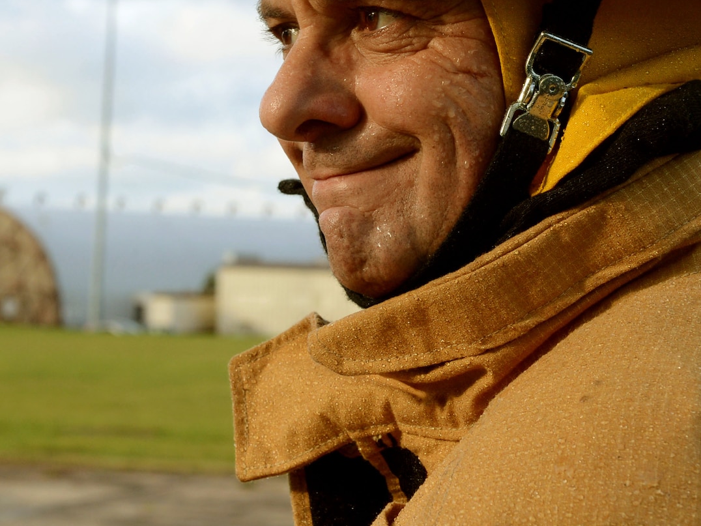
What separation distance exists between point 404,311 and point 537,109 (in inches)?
10.8

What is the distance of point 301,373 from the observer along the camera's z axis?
1.65 metres

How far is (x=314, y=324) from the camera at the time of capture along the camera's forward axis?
1.75 m

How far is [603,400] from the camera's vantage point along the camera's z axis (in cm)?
106

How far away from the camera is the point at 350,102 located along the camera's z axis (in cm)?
147

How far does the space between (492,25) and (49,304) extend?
4562 cm

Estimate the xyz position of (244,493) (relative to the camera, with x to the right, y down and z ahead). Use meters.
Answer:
(-1.03, 2.24, 11.77)

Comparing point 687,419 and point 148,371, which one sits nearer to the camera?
point 687,419

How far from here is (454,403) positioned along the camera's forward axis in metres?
1.40

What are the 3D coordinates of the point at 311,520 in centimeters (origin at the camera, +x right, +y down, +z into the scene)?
(-6, 37, 175)

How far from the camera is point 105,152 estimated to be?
46140 millimetres

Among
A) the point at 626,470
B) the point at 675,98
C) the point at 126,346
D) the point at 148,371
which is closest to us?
the point at 626,470

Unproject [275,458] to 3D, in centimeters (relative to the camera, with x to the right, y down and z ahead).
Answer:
(-10, 27, 165)

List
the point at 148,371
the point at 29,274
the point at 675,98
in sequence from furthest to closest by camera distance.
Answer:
the point at 29,274 → the point at 148,371 → the point at 675,98

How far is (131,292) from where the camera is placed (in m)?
50.7

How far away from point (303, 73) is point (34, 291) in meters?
45.7

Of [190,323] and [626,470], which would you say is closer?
[626,470]

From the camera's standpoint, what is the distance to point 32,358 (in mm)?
28808

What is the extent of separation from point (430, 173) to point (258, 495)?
10.6 m

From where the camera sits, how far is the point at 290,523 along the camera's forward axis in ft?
33.7

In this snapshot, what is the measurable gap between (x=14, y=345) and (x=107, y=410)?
15.7 metres

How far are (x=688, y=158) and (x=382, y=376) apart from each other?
0.44 metres

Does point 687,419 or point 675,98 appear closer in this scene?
point 687,419
